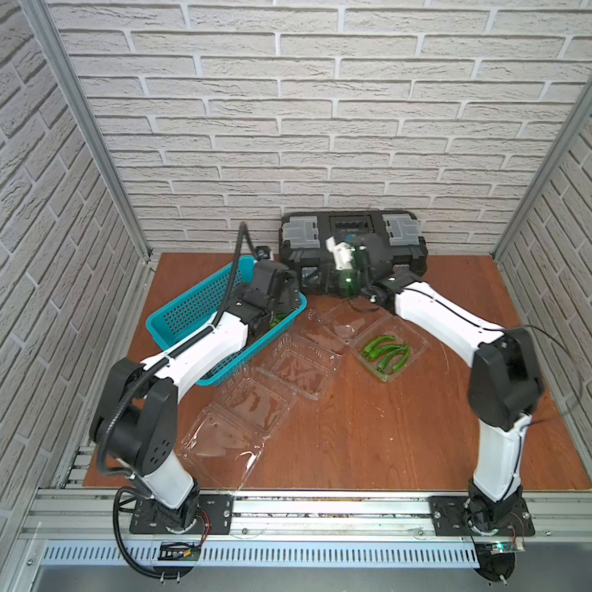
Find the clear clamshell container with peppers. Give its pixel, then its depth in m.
(233, 429), 0.834 m
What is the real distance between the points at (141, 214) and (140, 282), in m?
0.216
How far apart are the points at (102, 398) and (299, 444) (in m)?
0.504
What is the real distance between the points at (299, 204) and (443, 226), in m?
0.473
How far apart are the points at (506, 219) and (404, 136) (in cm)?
46.8
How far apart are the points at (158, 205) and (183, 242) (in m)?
0.153
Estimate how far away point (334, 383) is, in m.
0.947
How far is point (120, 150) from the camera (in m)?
0.990
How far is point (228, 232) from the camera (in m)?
1.219
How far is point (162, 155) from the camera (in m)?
1.010
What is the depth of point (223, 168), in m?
1.041
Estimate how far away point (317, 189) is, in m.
1.095
